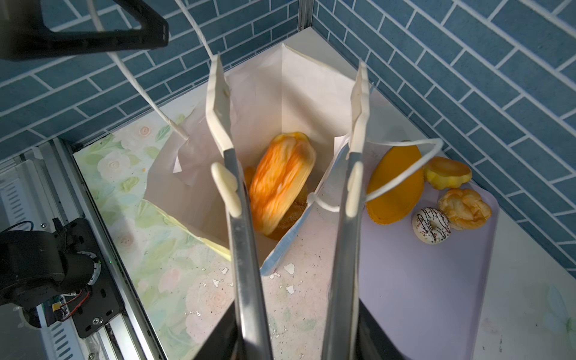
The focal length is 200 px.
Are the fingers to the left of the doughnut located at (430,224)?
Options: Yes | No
Yes
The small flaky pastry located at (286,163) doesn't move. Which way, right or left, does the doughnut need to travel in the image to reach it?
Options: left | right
left
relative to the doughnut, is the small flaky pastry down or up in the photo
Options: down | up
up
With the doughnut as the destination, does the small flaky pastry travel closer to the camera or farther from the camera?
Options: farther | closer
farther
